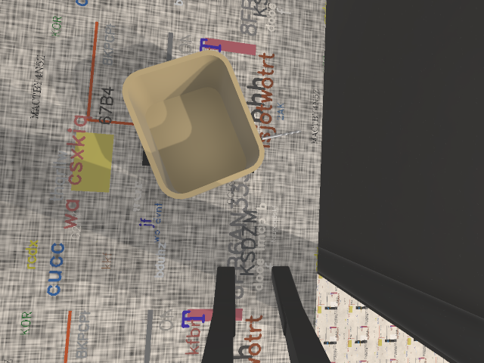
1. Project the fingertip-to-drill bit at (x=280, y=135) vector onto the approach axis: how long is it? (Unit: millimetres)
around 202 millimeters
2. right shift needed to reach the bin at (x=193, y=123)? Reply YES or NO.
NO
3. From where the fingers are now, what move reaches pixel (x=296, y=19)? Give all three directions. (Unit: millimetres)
right by 71 millimeters, up by 181 millimeters and forward by 258 millimeters
